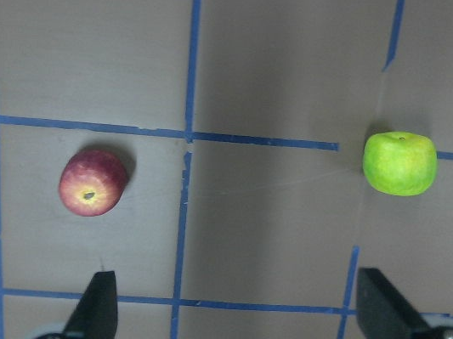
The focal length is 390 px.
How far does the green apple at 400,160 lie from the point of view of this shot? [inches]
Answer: 17.5
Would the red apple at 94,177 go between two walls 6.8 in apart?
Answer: yes
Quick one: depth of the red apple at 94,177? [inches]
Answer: 17.4
